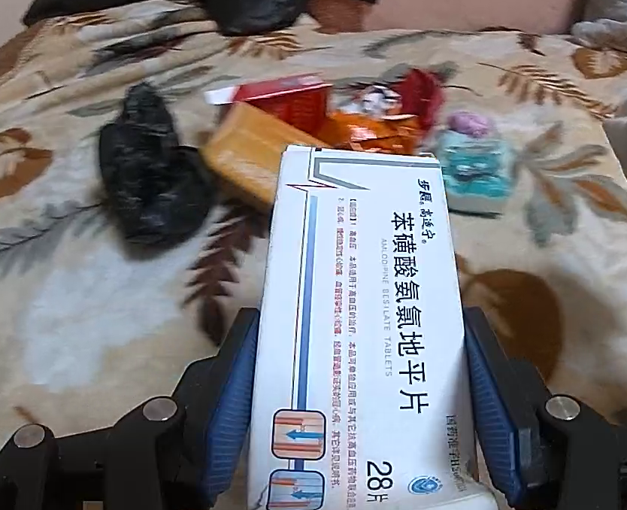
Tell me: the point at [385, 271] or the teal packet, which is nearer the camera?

the point at [385, 271]

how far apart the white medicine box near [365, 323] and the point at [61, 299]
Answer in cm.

19.8 centimeters

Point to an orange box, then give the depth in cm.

[252, 154], 27.2 centimeters

